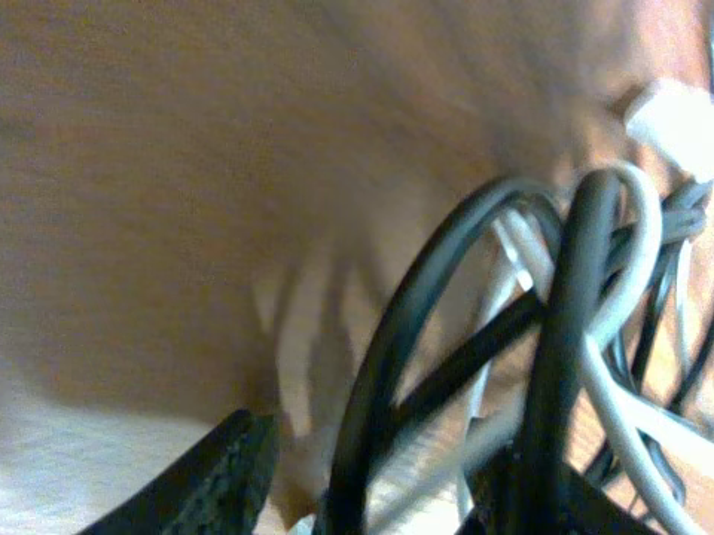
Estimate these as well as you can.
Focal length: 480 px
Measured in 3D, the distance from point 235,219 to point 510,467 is 6.0 cm.
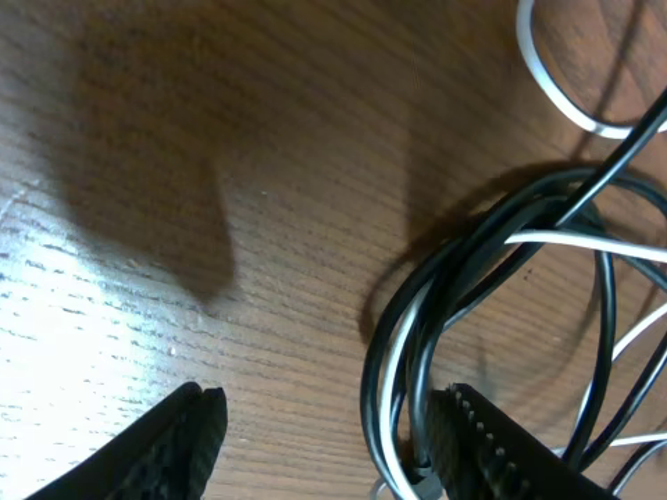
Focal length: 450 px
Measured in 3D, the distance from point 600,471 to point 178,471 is 23.6 cm.
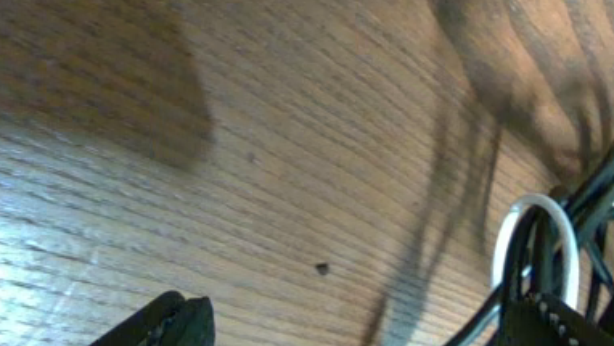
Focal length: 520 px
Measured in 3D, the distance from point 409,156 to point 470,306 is 8.2 cm.
